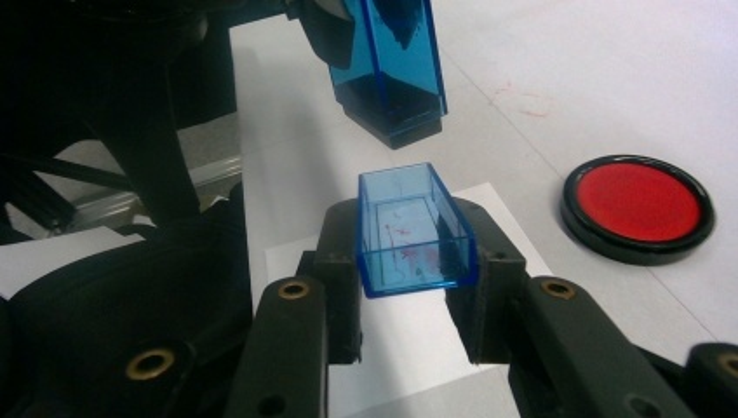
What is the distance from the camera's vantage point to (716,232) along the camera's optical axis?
192 millimetres

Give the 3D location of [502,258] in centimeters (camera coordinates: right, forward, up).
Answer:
(2.7, 7.6, -1.0)

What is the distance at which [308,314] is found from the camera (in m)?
0.066

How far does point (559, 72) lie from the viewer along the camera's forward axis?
30.1cm

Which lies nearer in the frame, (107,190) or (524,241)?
(524,241)

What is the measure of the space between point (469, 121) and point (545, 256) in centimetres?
12.2

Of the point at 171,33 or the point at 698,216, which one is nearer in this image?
the point at 698,216

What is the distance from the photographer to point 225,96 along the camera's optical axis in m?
1.236

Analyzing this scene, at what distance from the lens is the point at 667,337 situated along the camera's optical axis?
0.542 ft

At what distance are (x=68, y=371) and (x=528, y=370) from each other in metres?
0.224

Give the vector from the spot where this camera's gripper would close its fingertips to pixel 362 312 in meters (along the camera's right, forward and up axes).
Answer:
(-0.011, 0.084, -0.045)

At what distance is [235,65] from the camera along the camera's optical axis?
396mm

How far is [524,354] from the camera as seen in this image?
0.069 meters

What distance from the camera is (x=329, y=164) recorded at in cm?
27.4

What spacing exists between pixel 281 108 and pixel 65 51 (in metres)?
0.159

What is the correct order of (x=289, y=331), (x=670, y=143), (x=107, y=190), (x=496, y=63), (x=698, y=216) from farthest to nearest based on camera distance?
1. (x=107, y=190)
2. (x=496, y=63)
3. (x=670, y=143)
4. (x=698, y=216)
5. (x=289, y=331)

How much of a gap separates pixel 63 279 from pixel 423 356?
210 mm

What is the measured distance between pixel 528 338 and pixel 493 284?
0.038 ft

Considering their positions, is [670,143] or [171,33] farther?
[171,33]

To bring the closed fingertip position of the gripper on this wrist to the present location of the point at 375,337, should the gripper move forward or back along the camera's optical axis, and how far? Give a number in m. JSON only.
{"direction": "forward", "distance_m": 0.075}

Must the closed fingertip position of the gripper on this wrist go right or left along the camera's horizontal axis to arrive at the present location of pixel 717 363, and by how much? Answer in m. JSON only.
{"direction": "right", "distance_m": 0.043}

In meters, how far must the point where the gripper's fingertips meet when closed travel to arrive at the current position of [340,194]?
0.145

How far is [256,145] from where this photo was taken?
0.304 metres

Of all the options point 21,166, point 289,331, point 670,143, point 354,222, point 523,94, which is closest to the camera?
point 289,331

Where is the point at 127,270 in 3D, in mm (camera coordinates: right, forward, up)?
(-151, 237, -39)

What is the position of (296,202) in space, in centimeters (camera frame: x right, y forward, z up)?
(-4.8, 25.6, 0.5)

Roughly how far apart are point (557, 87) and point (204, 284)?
0.983 feet
